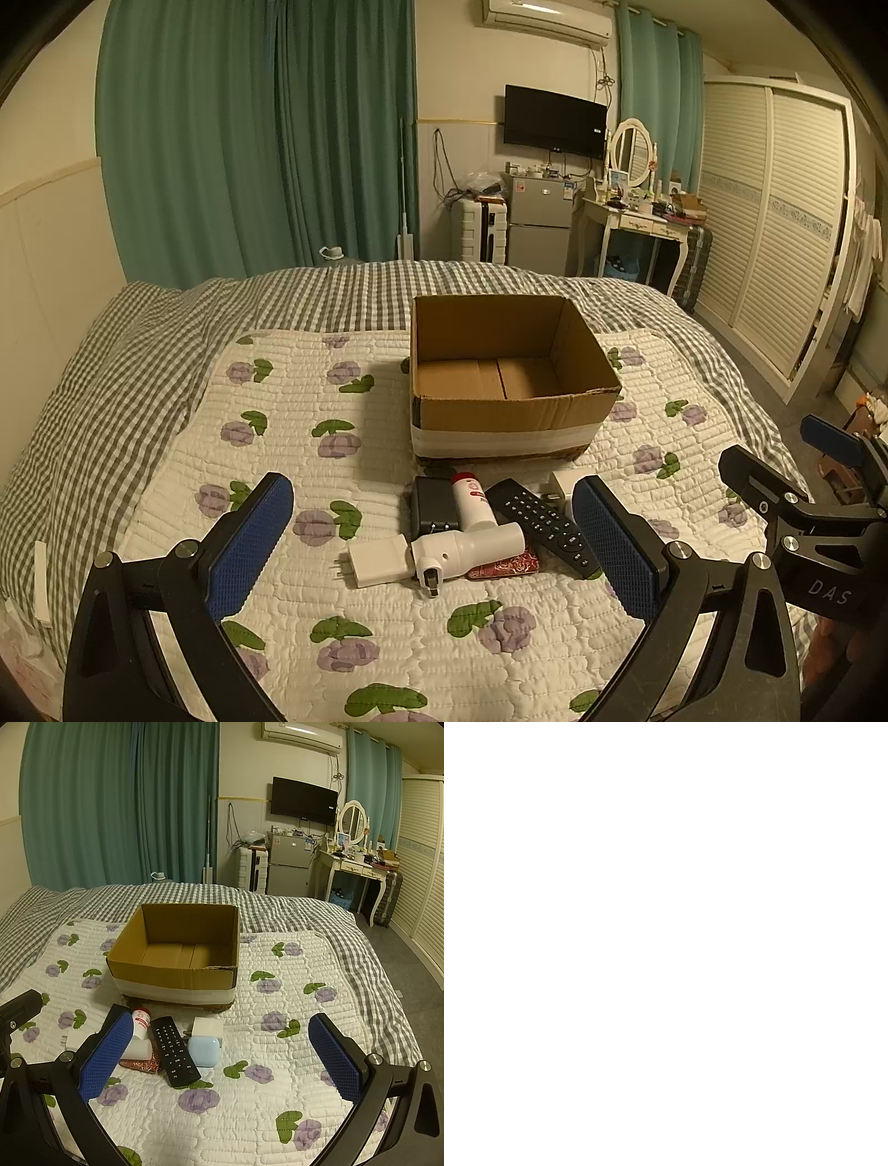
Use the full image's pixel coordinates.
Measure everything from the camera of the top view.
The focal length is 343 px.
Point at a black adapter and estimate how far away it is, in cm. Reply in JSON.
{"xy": [434, 506], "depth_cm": 30.7}
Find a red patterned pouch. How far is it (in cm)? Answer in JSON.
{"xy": [501, 567], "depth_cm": 26.9}
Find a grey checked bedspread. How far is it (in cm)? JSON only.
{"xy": [140, 361], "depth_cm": 41.4}
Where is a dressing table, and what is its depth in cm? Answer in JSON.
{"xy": [638, 223], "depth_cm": 169.1}
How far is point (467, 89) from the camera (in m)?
1.60
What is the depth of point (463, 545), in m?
0.26
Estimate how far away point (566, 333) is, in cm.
44.7
